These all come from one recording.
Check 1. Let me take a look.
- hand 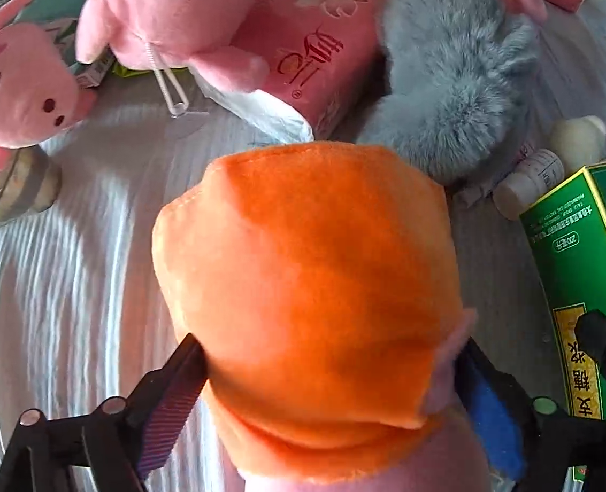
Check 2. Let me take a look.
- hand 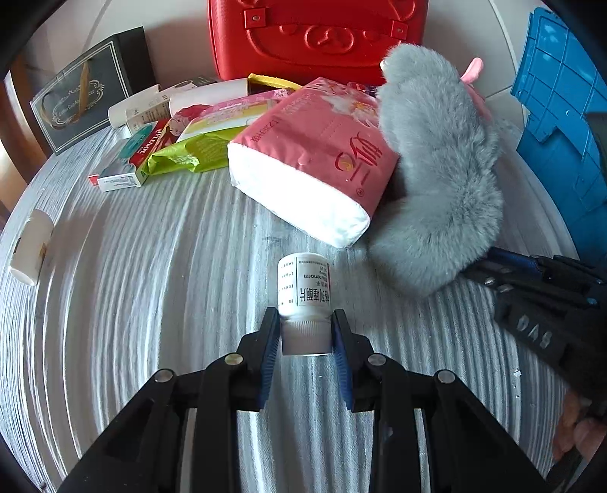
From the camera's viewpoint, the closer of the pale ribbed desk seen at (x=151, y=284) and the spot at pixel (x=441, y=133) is the spot at pixel (x=441, y=133).
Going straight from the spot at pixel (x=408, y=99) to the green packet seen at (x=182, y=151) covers 17 centimeters.
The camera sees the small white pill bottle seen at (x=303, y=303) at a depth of 11 centimeters.
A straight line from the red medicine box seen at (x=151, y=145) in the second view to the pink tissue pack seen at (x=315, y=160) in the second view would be 19 centimeters long.
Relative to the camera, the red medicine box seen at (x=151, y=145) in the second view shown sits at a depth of 19 centimeters.
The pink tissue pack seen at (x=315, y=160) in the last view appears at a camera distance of 11 centimeters.
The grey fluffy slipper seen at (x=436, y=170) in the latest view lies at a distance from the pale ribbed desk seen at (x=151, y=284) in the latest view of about 19 centimeters.
